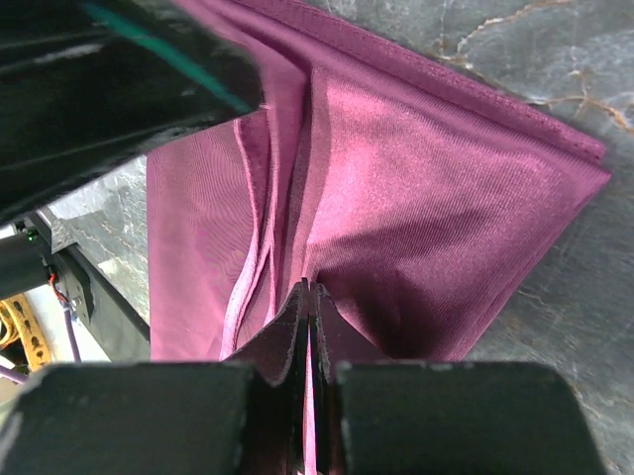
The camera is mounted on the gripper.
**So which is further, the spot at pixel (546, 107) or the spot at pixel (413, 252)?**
the spot at pixel (413, 252)

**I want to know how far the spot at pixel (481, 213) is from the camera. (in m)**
about 0.096 m

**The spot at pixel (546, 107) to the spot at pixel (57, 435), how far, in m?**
about 0.099 m

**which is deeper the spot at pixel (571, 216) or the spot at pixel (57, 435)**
the spot at pixel (571, 216)

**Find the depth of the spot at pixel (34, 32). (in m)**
about 0.065 m

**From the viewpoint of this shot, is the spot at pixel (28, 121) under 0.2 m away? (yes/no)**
yes

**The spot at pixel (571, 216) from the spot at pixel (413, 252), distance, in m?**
about 0.040 m

